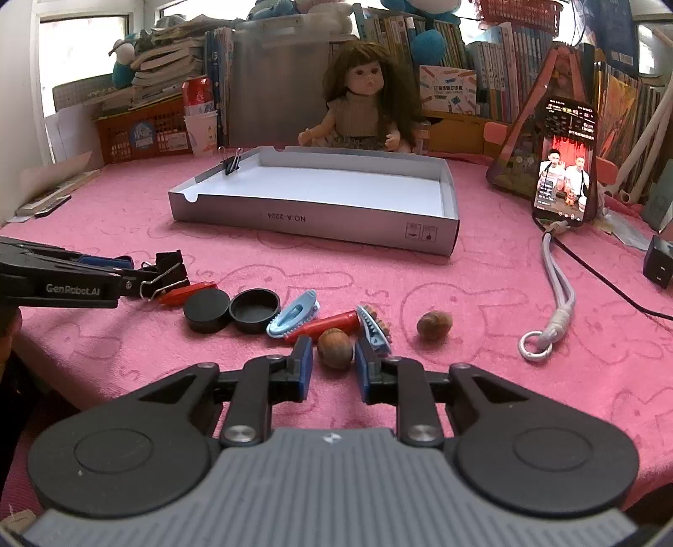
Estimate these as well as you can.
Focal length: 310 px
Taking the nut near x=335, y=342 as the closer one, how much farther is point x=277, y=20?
Approximately 14.1 inches.
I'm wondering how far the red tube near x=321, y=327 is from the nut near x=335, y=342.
They're about 0.8 inches apart.
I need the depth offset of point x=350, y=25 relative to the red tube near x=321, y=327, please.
Estimated 14.2 inches.
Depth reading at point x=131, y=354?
Looks like 6.7 inches.
